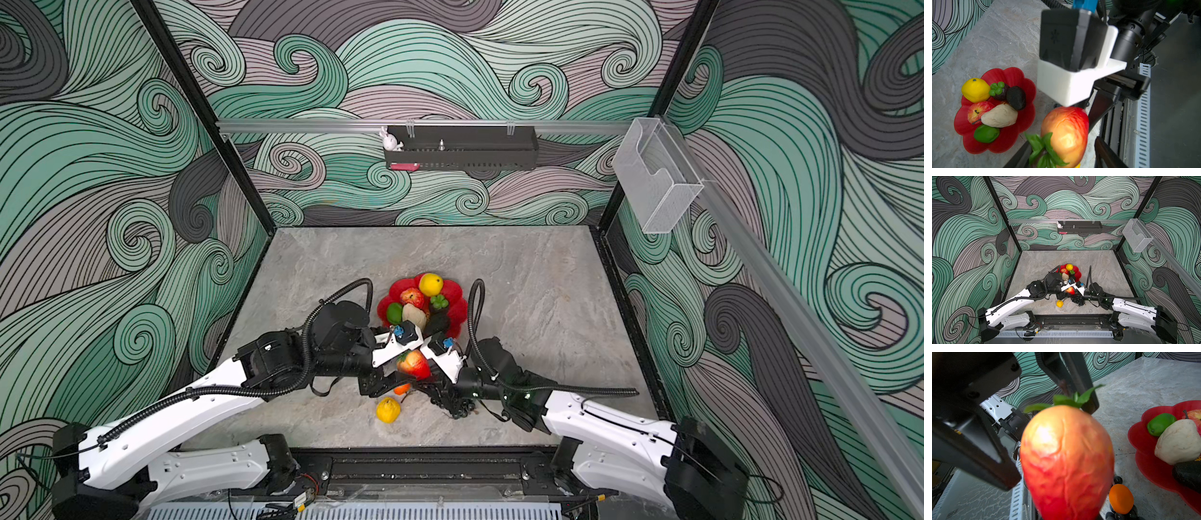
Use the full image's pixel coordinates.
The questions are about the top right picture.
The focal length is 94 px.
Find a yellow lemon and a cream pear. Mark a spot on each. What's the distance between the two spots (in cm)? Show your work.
Yellow lemon: pixel (975, 90), depth ≈ 27.8 cm
Cream pear: pixel (1000, 116), depth ≈ 26.6 cm
Gap across the image ≈ 10.7 cm
Depth gap = 27.8 - 26.6 = 1.2 cm
Distance = sqrt(gap across the image^2 + depth gap^2) = sqrt(10.7^2 + 1.2^2) = 10.8 cm
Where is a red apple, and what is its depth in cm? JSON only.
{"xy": [976, 110], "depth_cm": 27.5}
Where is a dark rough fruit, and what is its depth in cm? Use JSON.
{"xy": [1016, 97], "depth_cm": 29.5}
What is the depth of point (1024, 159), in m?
0.069
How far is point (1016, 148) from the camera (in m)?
0.297
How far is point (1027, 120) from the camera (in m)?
0.284
